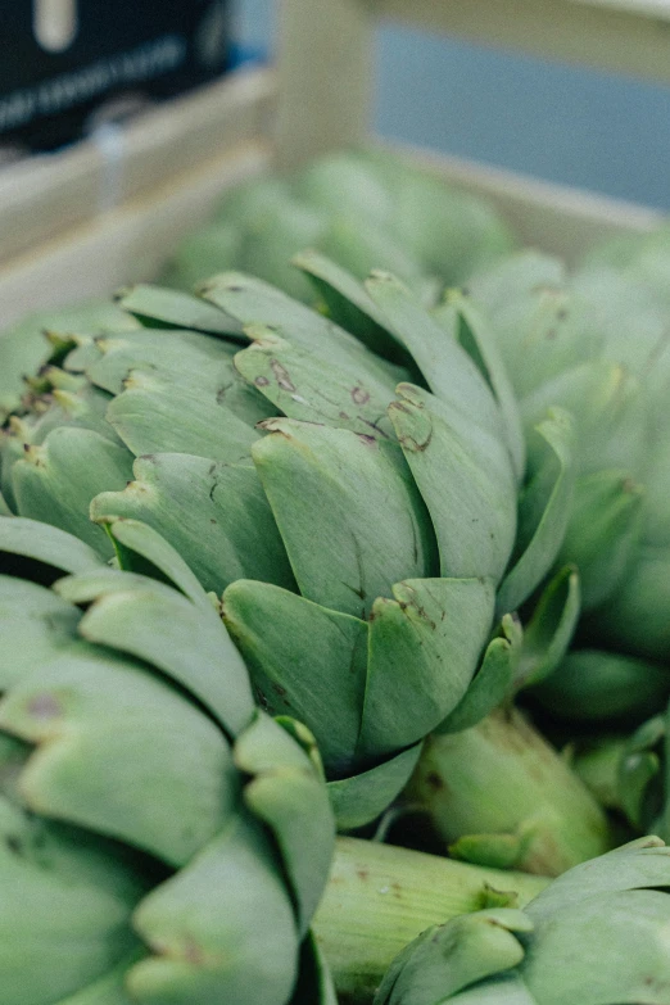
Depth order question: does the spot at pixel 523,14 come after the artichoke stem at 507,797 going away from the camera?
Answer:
yep
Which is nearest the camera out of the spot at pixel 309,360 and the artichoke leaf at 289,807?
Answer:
The artichoke leaf at 289,807, it seems.
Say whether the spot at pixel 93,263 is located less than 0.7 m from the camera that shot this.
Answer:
yep
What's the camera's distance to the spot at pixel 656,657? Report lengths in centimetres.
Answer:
Somewhere near 42.2 cm.
